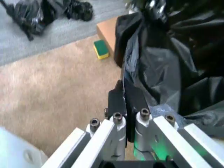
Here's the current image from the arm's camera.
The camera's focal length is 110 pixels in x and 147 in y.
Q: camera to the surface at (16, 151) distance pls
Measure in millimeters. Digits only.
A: 264
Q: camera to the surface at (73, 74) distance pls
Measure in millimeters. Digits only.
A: 646
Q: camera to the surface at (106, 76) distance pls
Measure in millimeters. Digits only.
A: 655
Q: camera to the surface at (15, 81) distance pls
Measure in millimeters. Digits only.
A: 611
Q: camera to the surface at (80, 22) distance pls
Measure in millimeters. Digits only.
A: 897
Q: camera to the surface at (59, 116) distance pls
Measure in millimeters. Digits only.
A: 522
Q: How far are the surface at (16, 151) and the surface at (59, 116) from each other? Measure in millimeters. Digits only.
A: 259
